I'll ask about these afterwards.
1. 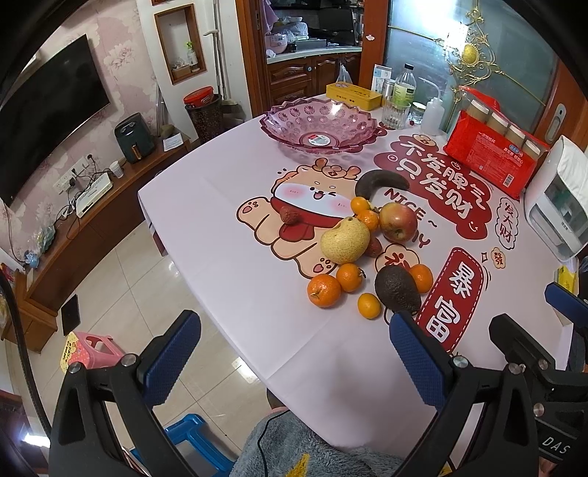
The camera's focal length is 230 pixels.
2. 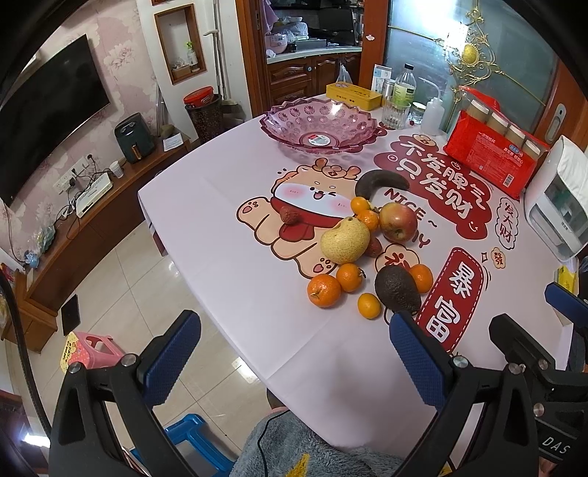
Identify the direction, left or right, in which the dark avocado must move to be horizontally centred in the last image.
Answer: Left.
